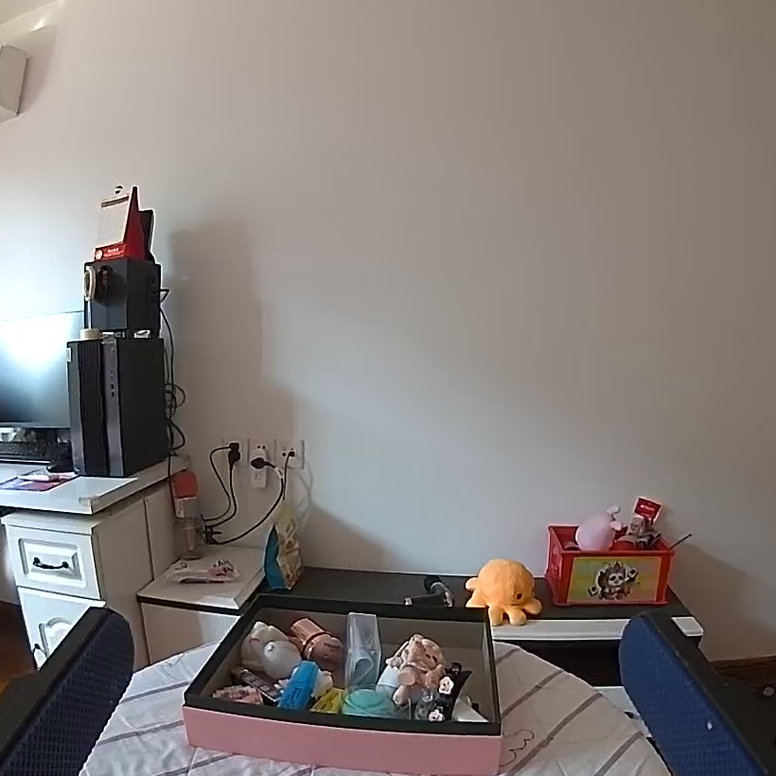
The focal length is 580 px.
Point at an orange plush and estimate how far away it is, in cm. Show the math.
Pixel: (501, 587)
Opposite edges: (469, 592), (535, 592)
Span in pixels = 535 − 469 = 66 px
Real span ≈ 16.6 cm
Depth = focal length × real span / span in pixels = 580 × 16.6 / 66 = 145.9 cm
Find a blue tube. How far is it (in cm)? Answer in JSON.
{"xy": [301, 686], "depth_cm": 52.2}
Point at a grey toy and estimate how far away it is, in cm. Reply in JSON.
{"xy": [265, 648], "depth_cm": 57.7}
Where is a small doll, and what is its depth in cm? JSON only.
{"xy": [418, 661], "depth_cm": 51.0}
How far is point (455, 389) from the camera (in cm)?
161.2
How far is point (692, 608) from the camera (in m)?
1.61
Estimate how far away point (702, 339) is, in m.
1.50
